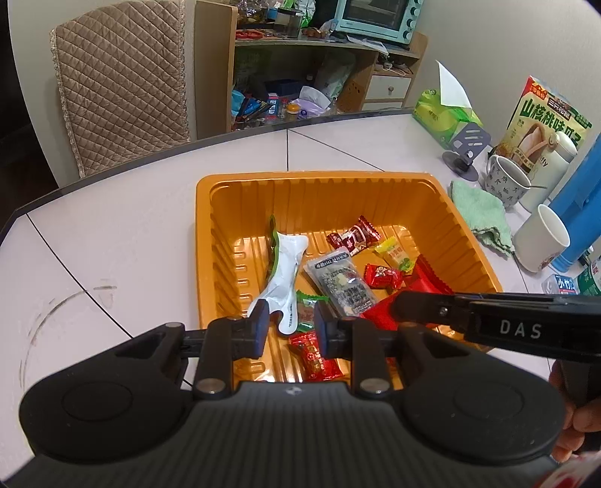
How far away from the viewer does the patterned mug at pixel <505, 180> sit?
15.1in.
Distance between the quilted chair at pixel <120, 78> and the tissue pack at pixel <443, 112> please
35.8in.
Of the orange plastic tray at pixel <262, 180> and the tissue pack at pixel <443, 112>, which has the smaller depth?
The orange plastic tray.
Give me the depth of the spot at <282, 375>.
8.5in.
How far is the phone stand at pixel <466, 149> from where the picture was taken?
17.1in.
